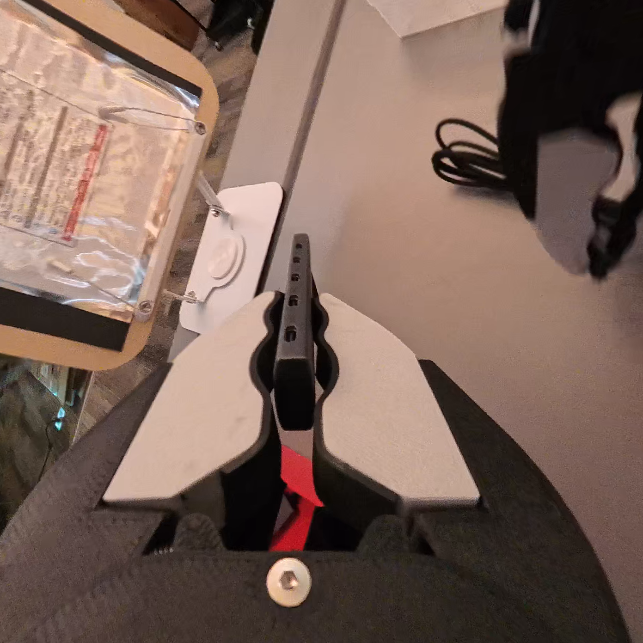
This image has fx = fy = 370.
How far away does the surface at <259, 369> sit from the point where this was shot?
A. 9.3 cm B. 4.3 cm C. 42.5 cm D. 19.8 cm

A. 9.3 cm

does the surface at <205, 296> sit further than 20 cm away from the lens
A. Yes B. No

A. Yes

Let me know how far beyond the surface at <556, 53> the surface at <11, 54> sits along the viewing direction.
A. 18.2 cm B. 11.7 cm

A. 18.2 cm

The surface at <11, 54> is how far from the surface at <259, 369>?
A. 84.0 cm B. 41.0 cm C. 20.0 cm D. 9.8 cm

B. 41.0 cm

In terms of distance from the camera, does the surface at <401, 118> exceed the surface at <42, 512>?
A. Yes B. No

A. Yes

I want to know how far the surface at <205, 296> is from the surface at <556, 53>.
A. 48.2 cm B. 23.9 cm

A. 48.2 cm

